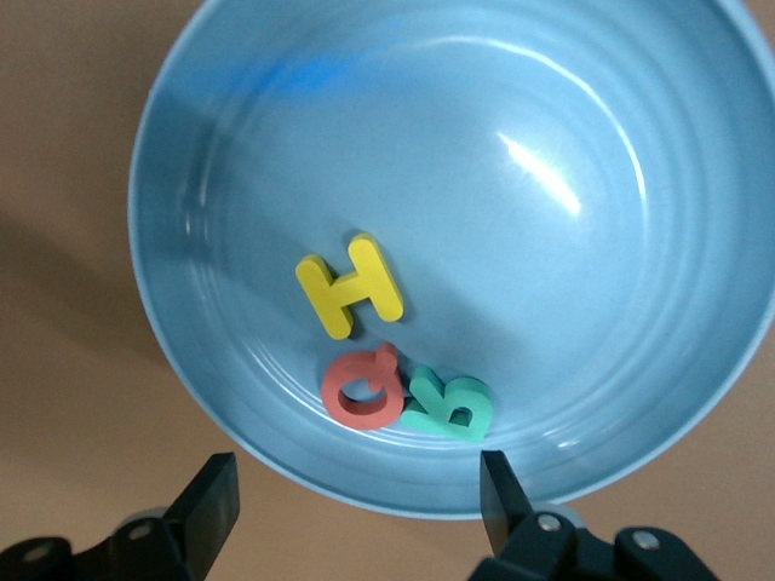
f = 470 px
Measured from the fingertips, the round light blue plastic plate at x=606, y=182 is 124 mm away.
